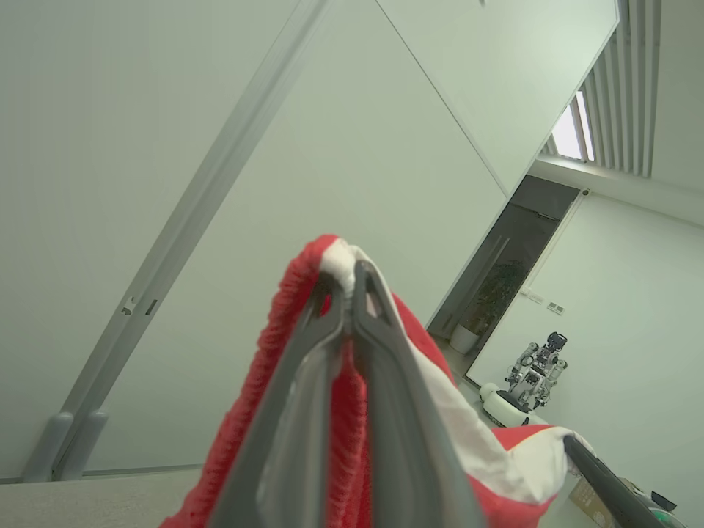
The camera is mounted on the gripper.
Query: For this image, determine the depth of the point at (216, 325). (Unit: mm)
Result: 767 mm
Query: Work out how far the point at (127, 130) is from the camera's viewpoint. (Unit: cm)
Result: 50.9 cm
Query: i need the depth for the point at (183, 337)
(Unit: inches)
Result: 28.7 in
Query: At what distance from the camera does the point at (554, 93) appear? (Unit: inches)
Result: 51.0 in
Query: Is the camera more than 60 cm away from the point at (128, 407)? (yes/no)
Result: Yes
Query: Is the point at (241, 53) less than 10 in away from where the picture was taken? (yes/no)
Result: No
